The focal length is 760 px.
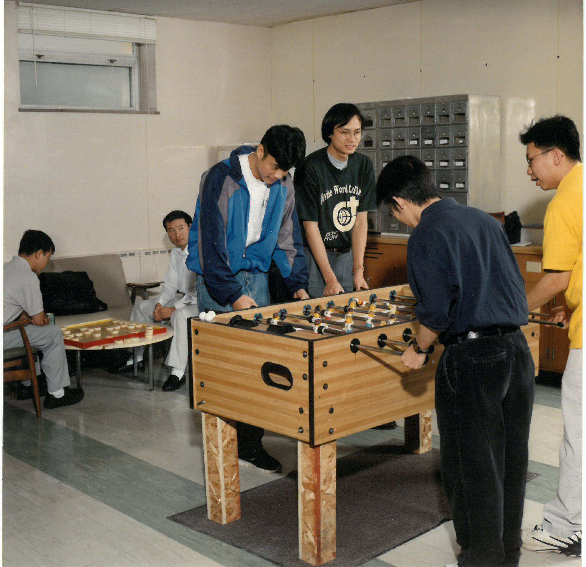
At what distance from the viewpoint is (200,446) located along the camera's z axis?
4.49 meters

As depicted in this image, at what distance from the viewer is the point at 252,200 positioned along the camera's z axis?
148 inches

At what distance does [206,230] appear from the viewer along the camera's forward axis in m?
3.63

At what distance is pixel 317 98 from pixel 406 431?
4.62 metres

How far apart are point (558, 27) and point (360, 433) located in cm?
356

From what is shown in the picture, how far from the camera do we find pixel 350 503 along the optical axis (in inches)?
143

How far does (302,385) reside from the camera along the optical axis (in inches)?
111

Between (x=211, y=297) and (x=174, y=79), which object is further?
(x=174, y=79)

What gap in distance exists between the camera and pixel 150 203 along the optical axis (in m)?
7.61

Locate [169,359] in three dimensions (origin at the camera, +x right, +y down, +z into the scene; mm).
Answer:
(-942, 585, 5812)

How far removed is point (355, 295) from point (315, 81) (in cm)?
464

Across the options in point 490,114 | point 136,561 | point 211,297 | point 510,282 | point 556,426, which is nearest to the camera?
point 510,282

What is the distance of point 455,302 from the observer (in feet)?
8.55

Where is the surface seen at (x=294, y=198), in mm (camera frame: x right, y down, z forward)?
(7, -447, 4016)

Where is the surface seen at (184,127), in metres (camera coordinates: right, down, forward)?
(-1.11, -1.60, 7.79)

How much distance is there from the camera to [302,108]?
26.8 feet

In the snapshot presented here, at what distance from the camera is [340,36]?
301 inches

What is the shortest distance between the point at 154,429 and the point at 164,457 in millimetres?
513

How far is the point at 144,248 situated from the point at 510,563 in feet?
18.1

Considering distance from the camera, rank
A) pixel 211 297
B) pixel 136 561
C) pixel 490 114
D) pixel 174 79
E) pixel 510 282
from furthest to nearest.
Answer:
pixel 174 79
pixel 490 114
pixel 211 297
pixel 136 561
pixel 510 282

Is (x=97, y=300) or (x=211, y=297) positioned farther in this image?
(x=97, y=300)

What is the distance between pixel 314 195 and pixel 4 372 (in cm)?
245

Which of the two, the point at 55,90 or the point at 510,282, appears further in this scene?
the point at 55,90
